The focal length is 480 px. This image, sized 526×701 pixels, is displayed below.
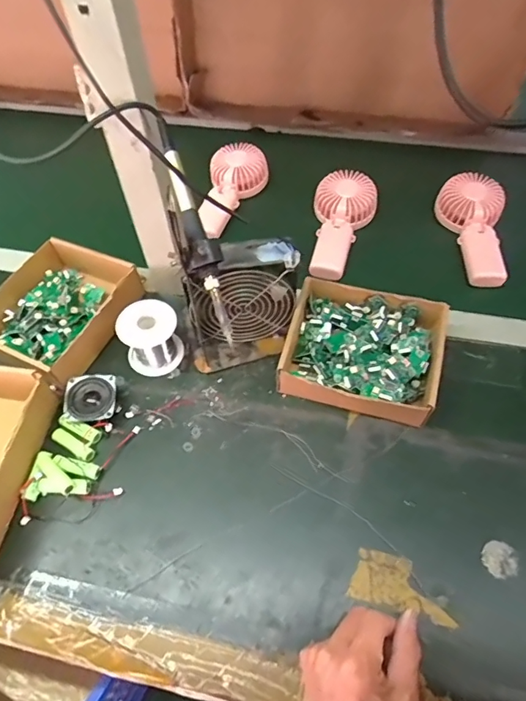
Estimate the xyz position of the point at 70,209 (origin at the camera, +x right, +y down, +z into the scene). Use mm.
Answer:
(-407, -298, 1005)

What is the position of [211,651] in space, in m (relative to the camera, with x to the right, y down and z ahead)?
(-0.044, 0.257, 0.405)

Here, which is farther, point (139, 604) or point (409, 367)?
point (409, 367)

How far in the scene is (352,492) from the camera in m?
0.472

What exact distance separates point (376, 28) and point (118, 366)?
1.783 ft

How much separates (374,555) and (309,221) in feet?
1.500

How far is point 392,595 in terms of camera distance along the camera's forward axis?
1.393 feet

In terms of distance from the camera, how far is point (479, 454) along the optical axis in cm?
48.4

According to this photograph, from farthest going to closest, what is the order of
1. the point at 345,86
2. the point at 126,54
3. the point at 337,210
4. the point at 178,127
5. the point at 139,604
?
1. the point at 178,127
2. the point at 345,86
3. the point at 337,210
4. the point at 139,604
5. the point at 126,54

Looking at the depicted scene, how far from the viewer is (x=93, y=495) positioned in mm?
479

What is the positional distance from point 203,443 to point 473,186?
1.615 ft

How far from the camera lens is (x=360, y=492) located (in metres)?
0.471

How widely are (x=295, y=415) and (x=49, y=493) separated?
0.264 m

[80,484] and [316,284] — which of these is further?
[316,284]

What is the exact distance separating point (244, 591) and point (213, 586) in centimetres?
2.9

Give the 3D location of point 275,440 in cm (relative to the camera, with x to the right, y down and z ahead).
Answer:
(1.3, 9.6, 50.8)

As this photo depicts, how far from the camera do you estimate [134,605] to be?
0.427m

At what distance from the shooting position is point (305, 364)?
1.771ft

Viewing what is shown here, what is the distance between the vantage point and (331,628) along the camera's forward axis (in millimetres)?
415

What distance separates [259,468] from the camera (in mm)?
490

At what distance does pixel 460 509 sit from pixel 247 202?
19.96 inches

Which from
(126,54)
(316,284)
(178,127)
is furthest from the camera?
(178,127)

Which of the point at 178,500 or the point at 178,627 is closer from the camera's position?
the point at 178,627
